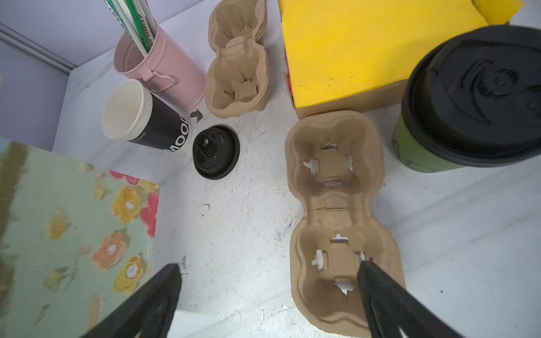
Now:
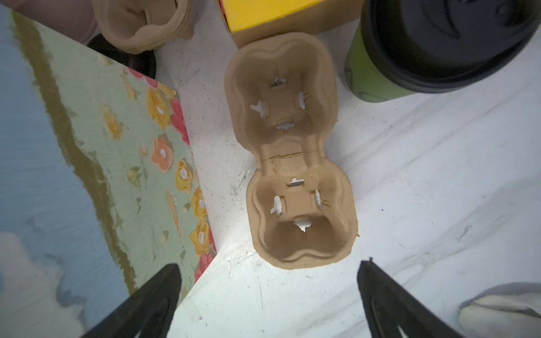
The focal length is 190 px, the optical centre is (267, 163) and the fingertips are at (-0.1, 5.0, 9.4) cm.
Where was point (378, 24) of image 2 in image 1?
[416, 108]
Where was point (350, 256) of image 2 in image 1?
out of view
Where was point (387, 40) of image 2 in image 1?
[424, 121]
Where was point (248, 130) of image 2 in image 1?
[299, 182]
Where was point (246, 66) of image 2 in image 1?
[304, 132]
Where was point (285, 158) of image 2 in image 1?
[331, 210]
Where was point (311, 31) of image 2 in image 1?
[360, 110]
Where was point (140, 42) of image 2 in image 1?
[229, 112]
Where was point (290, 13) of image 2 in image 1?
[343, 97]
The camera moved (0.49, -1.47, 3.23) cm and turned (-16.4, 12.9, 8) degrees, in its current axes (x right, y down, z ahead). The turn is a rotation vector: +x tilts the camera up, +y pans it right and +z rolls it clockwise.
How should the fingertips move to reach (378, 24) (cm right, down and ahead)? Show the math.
Same point in image 1: (416, 108)
Lens distortion: small
Without the rotation = (416, 108) rotated by (16.4, -12.9, -8) degrees = (359, 36)
Parallax in x = 359 - 378 = -19 px
Pixels from centre = 359 - 267 = 92 px
Depth = (focal length * move right - pixels from centre * move ahead) / parallax = (190 * 0.49 - 92 * 3.23) / (-19) = (93.1 - 297.16) / (-19) = -204.06 / (-19) = 10.7 cm
Right of the camera: about 6.3 cm
Down from the camera: about -7.4 cm
Offset = (right, down, depth) - fingertips = (6.3, -7.4, 10.7) - (-0.1, 5.0, 9.4) = (6.4, -12.4, 1.3) cm
Between the fingers? no
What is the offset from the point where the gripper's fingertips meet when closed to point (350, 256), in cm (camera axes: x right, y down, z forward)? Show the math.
Same point in image 1: out of view, so can't triangulate
Depth by eye: about 22.9 cm
Right of the camera: about 10.0 cm
Down from the camera: about 10.5 cm
Offset = (right, down, depth) - fingertips = (10.0, 10.5, 22.9) - (-0.1, 5.0, 9.4) = (10.1, 5.5, 13.5) cm
Between the fingers? no
